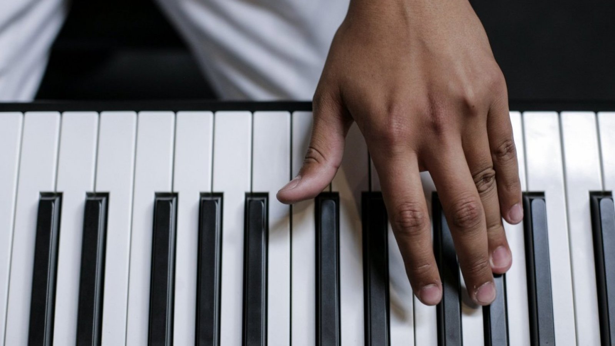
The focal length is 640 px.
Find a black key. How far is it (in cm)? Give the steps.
Pixel: (376, 268)
Edge pixels: (373, 192), (377, 345)
Apparent size = √((377 − 373)² + (345 − 192)²) = 153 px
Real size ≈ 9.1 cm
Depth = focal length × real size / apparent size = 640 × 9.1 / 153 = 38.1 cm
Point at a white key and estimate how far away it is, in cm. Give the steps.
Pixel: (580, 215)
Edge pixels: (579, 112), (586, 343)
Apparent size = √((586 − 579)² + (343 − 112)²) = 231 px
Real size ≈ 14.2 cm
Depth = focal length × real size / apparent size = 640 × 14.2 / 231 = 39.3 cm
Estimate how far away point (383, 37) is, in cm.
38.6
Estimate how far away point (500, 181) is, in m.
0.39
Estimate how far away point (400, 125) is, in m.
0.37
